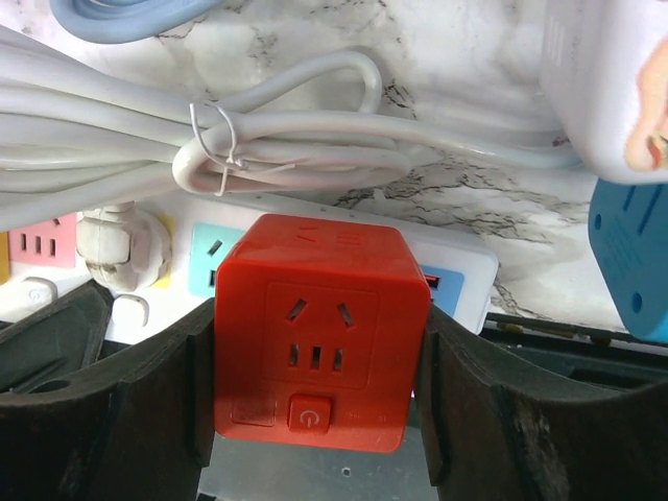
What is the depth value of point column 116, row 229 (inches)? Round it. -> 6 in
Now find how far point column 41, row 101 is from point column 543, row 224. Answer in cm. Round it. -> 20 cm
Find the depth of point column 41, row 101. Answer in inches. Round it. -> 4 in
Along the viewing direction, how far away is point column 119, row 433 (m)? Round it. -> 0.07 m
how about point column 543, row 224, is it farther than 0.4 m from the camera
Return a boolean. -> false
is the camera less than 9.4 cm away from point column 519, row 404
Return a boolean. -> true
